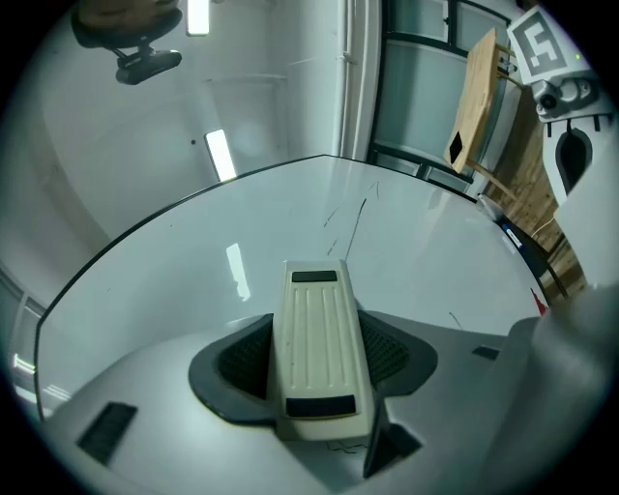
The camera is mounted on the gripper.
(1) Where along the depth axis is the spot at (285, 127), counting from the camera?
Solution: The spot at (285, 127) sits about 204.6 centimetres away.
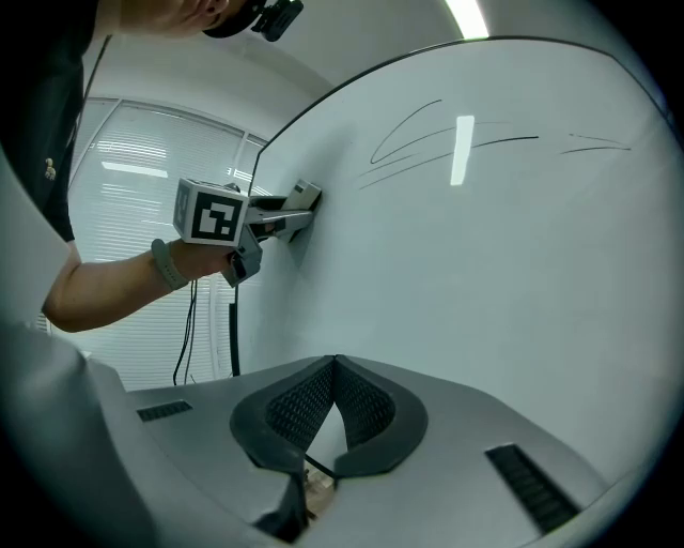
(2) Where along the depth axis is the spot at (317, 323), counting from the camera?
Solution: The spot at (317, 323) sits about 24.0 centimetres away.
